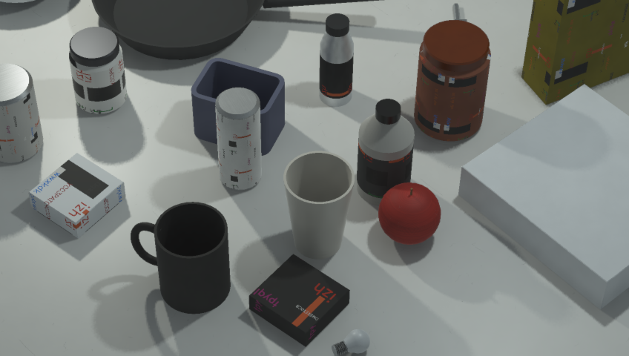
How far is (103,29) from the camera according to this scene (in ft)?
6.234

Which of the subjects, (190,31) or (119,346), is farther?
(190,31)

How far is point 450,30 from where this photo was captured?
184.8cm

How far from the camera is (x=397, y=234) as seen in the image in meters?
1.762

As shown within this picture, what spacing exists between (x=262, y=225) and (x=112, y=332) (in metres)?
0.234

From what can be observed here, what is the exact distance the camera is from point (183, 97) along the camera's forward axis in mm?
1961

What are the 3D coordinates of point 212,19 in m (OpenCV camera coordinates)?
(-0.140, -0.218, 2.057)

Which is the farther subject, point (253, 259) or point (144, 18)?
point (144, 18)

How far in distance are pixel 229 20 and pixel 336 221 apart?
17.60 inches

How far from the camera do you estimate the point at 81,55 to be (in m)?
1.868

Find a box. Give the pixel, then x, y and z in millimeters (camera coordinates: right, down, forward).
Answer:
(77, 195), at (-287, 21, 1807)

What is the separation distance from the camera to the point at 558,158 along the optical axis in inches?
71.80

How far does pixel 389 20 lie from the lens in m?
2.066

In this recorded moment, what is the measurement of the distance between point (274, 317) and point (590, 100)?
507 mm

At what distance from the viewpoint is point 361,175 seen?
5.969ft

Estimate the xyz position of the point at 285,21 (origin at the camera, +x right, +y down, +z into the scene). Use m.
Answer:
(-0.039, -0.217, 2.063)

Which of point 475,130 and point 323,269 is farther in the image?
point 475,130

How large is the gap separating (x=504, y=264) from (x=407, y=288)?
122mm
